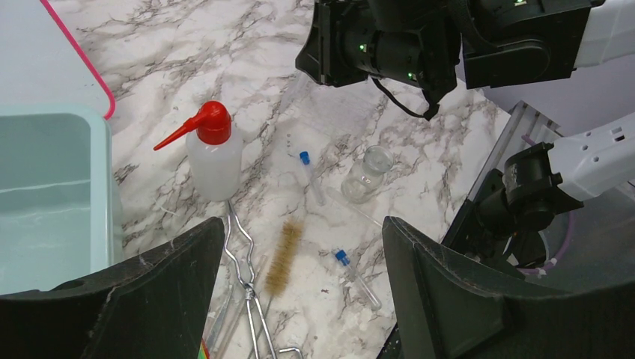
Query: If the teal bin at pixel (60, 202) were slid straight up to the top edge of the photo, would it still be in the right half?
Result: no
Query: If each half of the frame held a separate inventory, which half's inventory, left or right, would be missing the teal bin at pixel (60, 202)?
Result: right
